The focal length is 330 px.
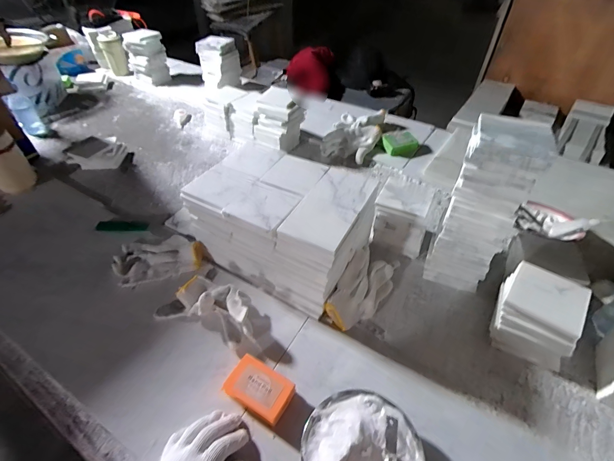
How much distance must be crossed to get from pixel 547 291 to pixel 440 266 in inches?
6.99

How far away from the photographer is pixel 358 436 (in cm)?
42.0

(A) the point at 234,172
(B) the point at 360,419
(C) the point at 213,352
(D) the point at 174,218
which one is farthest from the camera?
(D) the point at 174,218

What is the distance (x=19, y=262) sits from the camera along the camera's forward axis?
708 millimetres

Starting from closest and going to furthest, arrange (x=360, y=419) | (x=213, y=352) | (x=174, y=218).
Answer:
(x=360, y=419), (x=213, y=352), (x=174, y=218)

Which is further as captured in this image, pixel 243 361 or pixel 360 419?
pixel 243 361

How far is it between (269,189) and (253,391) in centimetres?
33.2

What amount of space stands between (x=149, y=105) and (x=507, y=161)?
123.4 centimetres

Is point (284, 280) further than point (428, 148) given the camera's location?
No

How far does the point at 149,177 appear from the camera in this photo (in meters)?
0.931

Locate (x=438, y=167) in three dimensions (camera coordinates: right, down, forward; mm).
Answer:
(373, -178, 931)

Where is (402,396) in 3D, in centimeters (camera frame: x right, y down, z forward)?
(14.7, 25.5, 50.6)

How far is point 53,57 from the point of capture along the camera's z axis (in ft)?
4.145

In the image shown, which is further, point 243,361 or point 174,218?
point 174,218

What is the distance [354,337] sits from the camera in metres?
0.583

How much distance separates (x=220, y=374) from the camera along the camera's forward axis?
525 millimetres

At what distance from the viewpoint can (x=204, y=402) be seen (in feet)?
1.634

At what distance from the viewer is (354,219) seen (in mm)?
537

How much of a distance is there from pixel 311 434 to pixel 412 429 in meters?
0.133

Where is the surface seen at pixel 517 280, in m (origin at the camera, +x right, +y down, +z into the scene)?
(0.346, 0.083, 0.542)

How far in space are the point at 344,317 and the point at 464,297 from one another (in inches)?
9.75

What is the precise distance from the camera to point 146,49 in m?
1.314

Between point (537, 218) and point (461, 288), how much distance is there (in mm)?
307
